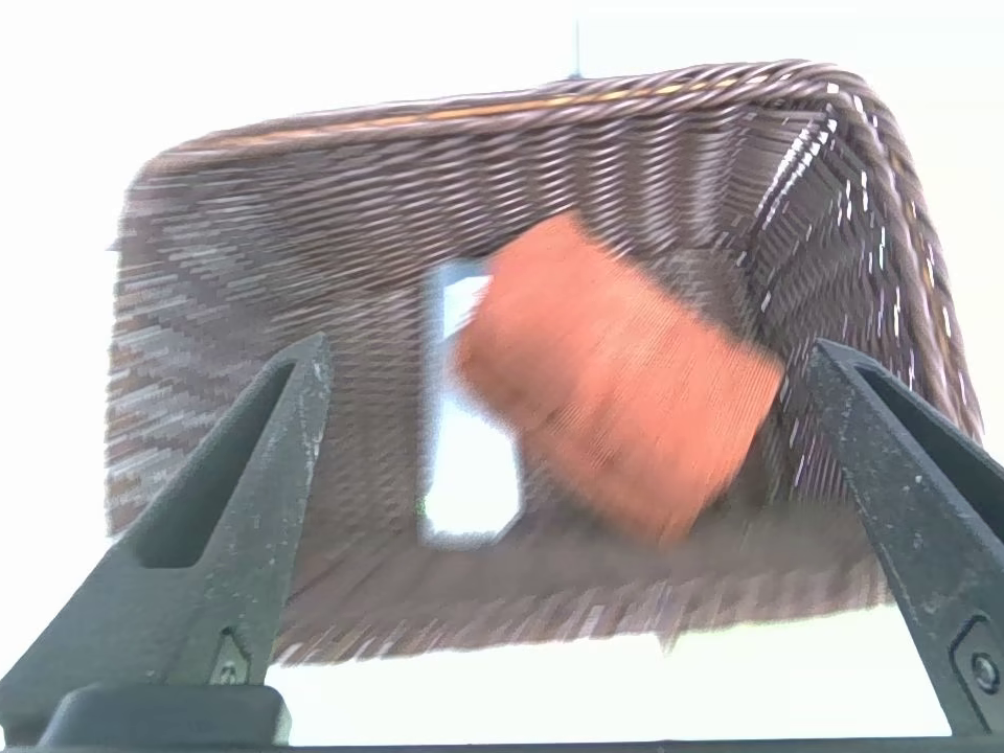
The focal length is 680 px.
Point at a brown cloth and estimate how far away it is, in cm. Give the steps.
Location: (626, 388)
Opposite edges: (485, 293), (736, 471)
Apparent span = sqrt((736 - 485)^2 + (471 - 293)^2) = 308 px
True span: about 11.9 cm
Depth = focal length * true span / apparent span = 680 * 11.9 / 308 = 26.3 cm
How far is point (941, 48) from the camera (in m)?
0.371
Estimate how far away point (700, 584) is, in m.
0.220
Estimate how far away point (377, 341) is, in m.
0.341
